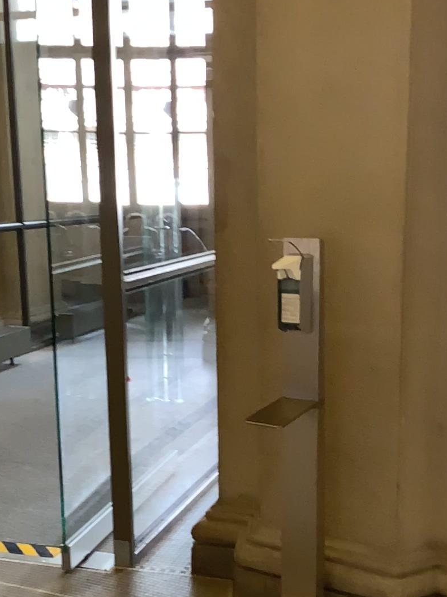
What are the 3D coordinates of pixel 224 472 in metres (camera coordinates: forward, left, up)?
(3.55, 0.00, -0.69)

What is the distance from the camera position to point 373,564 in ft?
9.84

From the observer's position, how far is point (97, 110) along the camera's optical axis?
11.2ft

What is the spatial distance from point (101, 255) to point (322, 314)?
984 millimetres

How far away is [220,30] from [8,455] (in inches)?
106

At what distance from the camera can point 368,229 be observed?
290cm

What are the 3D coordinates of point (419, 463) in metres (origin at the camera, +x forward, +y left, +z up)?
(3.02, -0.67, -0.56)

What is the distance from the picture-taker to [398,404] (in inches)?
117

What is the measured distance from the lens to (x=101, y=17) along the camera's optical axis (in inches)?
130

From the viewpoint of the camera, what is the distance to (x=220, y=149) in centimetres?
344

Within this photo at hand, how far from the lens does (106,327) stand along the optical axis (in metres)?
3.40

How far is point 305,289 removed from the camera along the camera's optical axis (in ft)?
9.11

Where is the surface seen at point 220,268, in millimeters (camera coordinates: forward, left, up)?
(3538, 12, 118)

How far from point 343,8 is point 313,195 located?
0.58 metres

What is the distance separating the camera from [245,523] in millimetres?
3385
